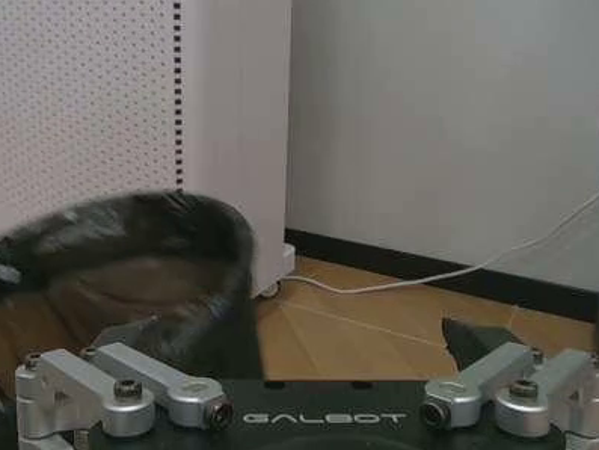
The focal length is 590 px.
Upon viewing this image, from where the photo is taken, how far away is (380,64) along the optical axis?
117.5 cm

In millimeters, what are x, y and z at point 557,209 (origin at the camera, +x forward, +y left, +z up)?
(1091, -468, 30)

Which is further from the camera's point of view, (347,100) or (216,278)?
(347,100)

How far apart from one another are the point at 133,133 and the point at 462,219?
0.671m

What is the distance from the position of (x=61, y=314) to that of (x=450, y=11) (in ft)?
2.991

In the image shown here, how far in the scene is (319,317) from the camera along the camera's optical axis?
43.02 inches

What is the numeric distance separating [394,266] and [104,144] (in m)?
0.666

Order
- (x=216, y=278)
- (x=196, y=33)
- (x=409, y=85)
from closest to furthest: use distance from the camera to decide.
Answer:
1. (x=216, y=278)
2. (x=196, y=33)
3. (x=409, y=85)

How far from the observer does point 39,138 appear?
0.925 meters

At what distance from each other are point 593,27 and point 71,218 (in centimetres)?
91.6

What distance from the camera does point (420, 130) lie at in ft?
3.855

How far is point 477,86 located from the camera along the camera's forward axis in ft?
3.611

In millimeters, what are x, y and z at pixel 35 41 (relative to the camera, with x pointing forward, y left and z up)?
(875, 408, 284)

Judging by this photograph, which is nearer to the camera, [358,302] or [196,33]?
[196,33]

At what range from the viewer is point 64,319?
46.3 cm

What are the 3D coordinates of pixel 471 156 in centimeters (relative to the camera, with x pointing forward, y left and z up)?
(114.1, -32.8, 13.4)

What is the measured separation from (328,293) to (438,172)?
325 millimetres

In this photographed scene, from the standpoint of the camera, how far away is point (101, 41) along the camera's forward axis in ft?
2.665

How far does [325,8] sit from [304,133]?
0.883 feet

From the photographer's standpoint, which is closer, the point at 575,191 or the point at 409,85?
the point at 575,191

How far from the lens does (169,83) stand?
77.7 centimetres

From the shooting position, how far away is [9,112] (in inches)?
37.17

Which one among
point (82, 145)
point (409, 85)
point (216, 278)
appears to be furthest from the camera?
point (409, 85)
